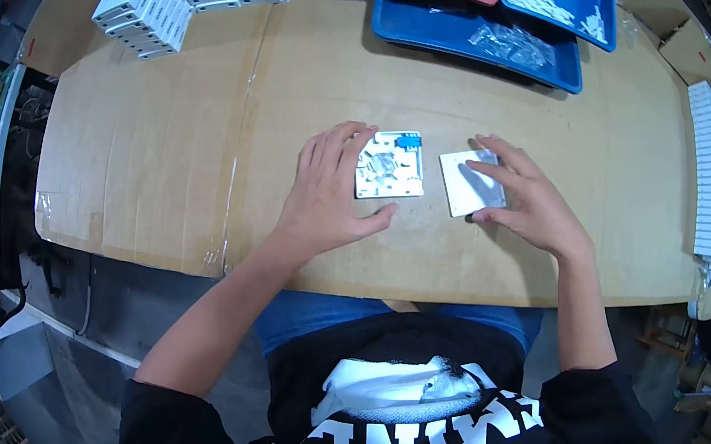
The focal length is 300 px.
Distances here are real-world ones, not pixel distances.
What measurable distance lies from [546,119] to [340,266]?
0.405m

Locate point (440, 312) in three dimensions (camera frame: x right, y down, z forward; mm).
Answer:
(134, 143, 446)

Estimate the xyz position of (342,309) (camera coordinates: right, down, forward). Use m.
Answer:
(-0.020, 0.134, 0.449)

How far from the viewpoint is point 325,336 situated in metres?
0.416

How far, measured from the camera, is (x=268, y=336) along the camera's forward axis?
443 mm

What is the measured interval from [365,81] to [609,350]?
52.4cm

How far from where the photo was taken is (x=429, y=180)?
39.7cm

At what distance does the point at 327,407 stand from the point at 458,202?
1.051 feet

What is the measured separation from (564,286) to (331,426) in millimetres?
324

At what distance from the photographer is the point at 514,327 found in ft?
1.449

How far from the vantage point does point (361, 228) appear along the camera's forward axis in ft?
1.175

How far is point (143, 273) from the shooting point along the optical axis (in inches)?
39.20

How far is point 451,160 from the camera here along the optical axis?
0.394 metres

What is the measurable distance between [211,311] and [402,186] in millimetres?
279

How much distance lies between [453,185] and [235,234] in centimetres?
31.2

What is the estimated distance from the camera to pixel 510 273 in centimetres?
40.0

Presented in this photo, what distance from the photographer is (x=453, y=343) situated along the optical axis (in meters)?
0.402

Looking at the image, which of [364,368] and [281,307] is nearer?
[364,368]

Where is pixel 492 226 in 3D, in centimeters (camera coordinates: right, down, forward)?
(19.7, 0.5, 40.2)
